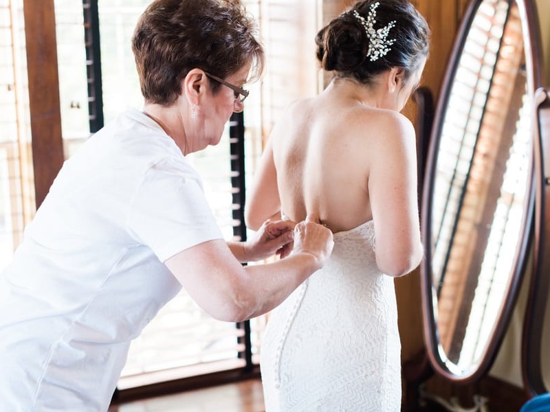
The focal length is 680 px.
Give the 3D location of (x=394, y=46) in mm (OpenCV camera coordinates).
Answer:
(247, -331, 1418)

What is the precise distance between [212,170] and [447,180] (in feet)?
3.02

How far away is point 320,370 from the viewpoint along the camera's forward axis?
145cm

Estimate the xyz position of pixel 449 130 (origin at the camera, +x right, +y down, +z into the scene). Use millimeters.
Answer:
(645, -281, 2534)

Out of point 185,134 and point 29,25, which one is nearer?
point 185,134

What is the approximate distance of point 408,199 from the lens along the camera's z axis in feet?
4.42

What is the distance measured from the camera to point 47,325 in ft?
3.70

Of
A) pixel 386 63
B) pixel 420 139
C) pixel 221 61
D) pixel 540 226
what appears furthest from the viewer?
pixel 420 139

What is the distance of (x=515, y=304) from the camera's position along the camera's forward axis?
7.66ft

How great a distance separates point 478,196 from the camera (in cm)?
243

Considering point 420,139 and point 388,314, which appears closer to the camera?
point 388,314

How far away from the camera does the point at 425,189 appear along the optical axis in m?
2.57

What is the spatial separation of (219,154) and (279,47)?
1.62 ft

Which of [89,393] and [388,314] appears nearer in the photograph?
[89,393]

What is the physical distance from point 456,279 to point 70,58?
1.62 meters

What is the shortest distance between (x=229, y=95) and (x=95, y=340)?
48 centimetres

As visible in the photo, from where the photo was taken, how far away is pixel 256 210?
5.71 ft

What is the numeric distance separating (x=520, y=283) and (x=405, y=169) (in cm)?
104

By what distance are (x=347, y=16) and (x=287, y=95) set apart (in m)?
1.29

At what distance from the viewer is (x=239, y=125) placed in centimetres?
275

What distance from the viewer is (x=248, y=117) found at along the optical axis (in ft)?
9.20

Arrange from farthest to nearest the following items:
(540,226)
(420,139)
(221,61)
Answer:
(420,139)
(540,226)
(221,61)

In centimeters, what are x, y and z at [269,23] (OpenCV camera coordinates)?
(-2, -73, 272)
